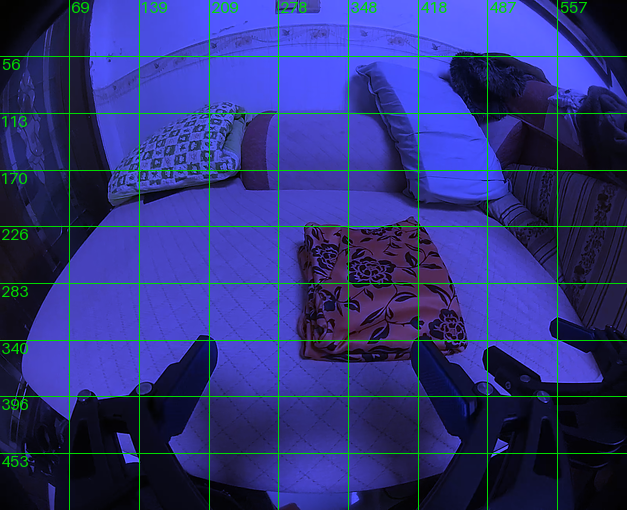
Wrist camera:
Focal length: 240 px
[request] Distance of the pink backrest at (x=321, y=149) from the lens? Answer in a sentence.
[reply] I'd estimate 27.4 inches.
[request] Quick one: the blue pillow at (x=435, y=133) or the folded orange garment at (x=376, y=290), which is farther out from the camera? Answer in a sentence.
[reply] That would be the blue pillow.
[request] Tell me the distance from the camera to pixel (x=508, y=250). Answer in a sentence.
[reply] That's 20.8 inches.
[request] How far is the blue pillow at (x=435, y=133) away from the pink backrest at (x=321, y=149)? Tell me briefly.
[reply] approx 14.2 inches
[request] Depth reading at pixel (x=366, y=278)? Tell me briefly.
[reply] Roughly 13.8 inches.
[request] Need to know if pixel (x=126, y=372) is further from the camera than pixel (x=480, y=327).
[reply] No
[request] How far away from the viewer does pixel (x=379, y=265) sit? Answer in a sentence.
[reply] That's 14.6 inches.
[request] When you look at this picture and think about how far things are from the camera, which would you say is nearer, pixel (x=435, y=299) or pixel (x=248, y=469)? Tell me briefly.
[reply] Closer: pixel (x=248, y=469)
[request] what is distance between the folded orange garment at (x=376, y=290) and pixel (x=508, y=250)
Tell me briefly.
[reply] Straight line: 20.6 inches.
